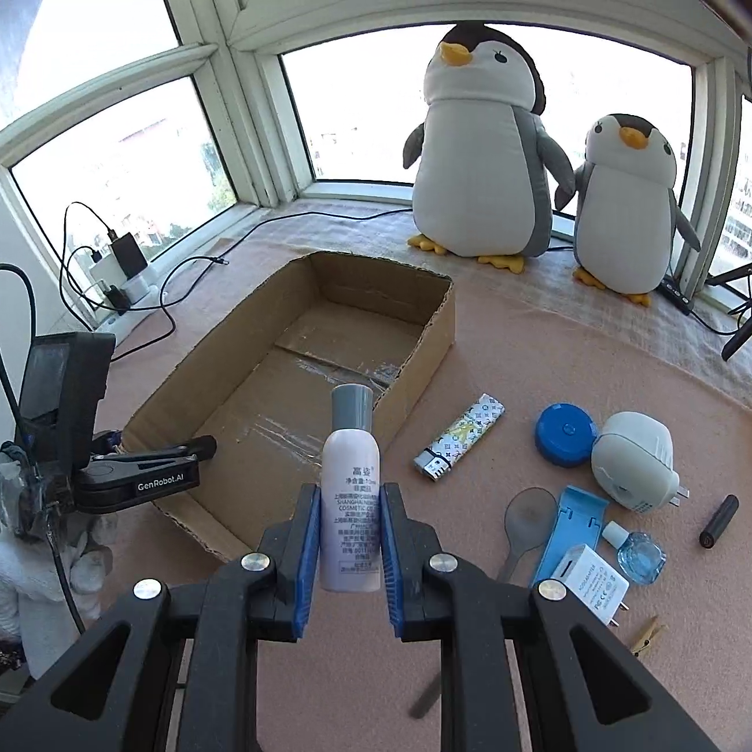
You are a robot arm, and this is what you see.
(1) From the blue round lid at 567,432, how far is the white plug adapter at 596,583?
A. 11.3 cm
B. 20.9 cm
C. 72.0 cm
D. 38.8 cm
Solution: A
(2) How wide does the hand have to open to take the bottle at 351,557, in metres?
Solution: 0.018 m
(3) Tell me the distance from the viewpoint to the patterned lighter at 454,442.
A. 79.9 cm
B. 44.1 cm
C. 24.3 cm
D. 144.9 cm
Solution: C
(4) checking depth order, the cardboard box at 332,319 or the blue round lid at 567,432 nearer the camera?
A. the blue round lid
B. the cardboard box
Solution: A
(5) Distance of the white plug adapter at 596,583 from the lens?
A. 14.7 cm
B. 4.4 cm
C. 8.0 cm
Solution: A
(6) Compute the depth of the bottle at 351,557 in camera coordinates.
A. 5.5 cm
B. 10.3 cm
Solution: B
